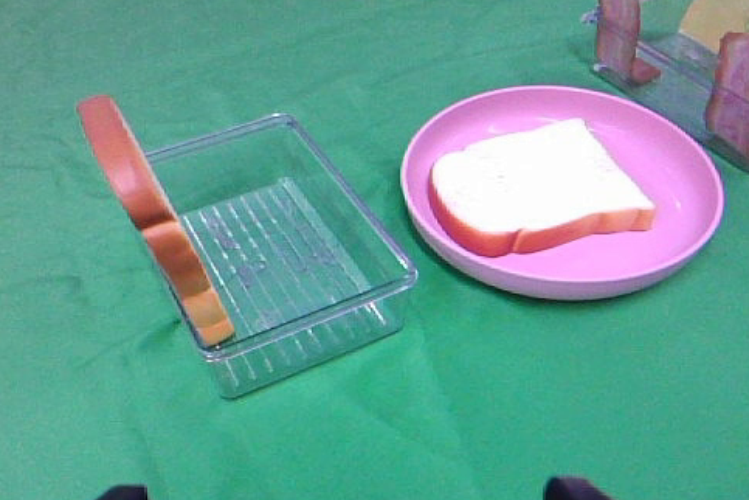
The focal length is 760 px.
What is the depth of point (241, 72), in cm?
67.9
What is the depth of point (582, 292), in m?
0.46
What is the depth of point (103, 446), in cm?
42.6
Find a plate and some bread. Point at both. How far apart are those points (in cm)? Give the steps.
Plate: at (602, 266), depth ~ 49.7 cm
Bread: at (534, 190), depth ~ 51.8 cm
Gap in the image plane ~ 6.6 cm
Depth gap = 51.8 - 49.7 = 2.1 cm
Total distance = sqrt(gap in the image plane**2 + depth gap**2) = sqrt(6.6**2 + 2.1**2) = 6.9 cm
